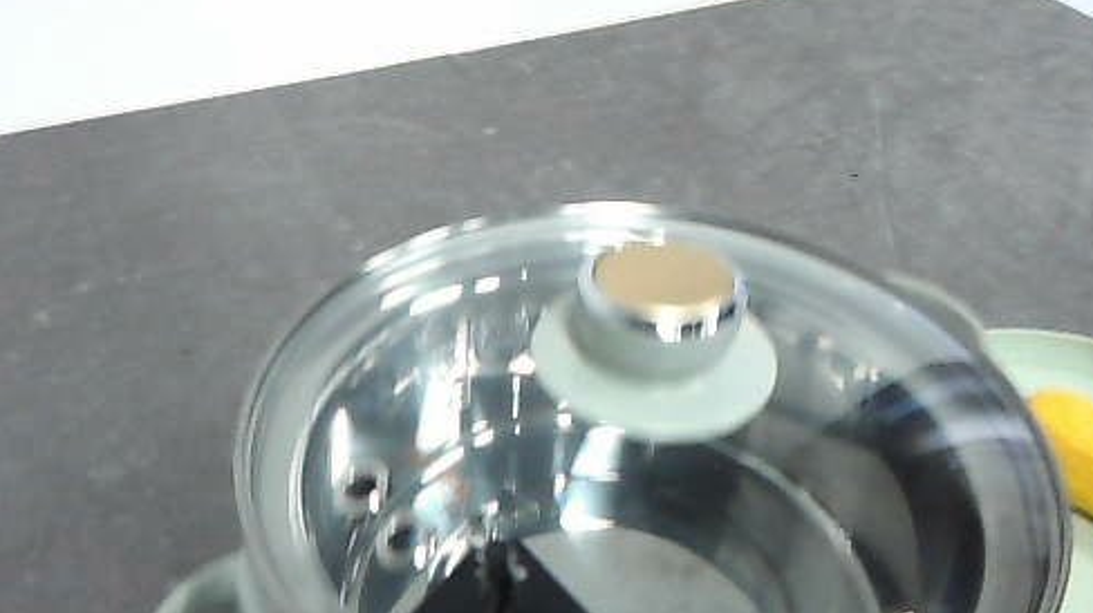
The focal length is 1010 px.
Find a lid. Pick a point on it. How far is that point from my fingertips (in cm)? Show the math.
Where the fingertips would meet: at (497, 573), depth ≈ 13.3 cm
Lid: at (791, 491), depth ≈ 39.3 cm
Forward = object depth - fingertip depth = 39.3 - 13.3 = 26.0 cm
Right of the fingertips ≈ 11.3 cm
Down from the fingertips ≈ 2.0 cm
Distance = √(forward² + right² + down²) = √(26.0² + 11.3² + 2.0²) = 28.4 cm
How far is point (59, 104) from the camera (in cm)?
72.5
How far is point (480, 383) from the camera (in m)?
0.385
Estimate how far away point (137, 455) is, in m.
0.489
